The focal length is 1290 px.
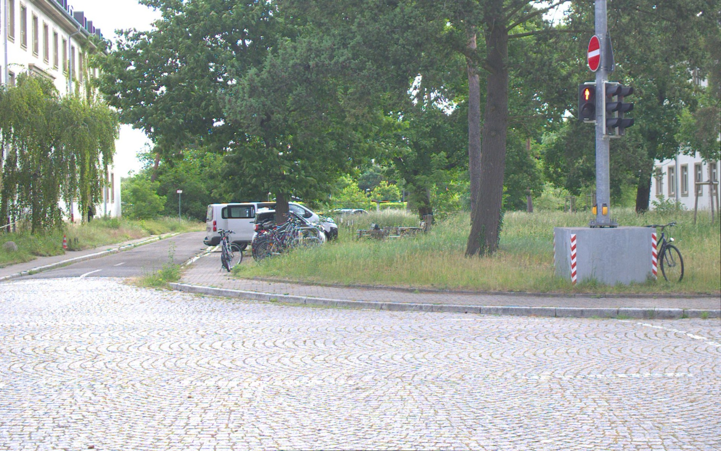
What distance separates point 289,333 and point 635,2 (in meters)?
11.5

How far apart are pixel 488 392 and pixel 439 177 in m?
50.4

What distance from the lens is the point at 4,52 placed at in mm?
53377

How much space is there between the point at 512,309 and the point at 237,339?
18.8ft

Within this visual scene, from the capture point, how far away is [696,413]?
956cm

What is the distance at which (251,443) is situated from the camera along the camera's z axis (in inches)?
336

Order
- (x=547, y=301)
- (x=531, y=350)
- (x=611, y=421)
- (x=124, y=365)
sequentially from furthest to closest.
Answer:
(x=547, y=301), (x=531, y=350), (x=124, y=365), (x=611, y=421)

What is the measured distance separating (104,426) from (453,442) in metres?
2.53

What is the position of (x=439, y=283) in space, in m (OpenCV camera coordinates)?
(1.44, 1.10, 22.69)

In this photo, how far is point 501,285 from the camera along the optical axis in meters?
21.5

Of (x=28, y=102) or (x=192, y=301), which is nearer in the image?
(x=192, y=301)

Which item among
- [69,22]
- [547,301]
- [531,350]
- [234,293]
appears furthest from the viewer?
[69,22]

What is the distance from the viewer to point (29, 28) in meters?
58.4

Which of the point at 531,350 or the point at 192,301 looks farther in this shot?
the point at 192,301

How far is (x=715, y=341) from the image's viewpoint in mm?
14248

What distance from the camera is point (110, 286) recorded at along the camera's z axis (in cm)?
2673

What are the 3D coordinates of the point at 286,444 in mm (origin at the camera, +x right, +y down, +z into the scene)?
(-471, 1459, 8477)

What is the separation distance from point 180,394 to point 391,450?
2969mm

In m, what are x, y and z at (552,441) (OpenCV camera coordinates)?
(1.29, 1.45, 8.53)

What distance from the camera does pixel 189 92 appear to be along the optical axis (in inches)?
1598

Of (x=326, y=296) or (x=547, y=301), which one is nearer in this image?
(x=547, y=301)

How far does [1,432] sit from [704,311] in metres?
12.0

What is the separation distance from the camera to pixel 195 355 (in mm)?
13261
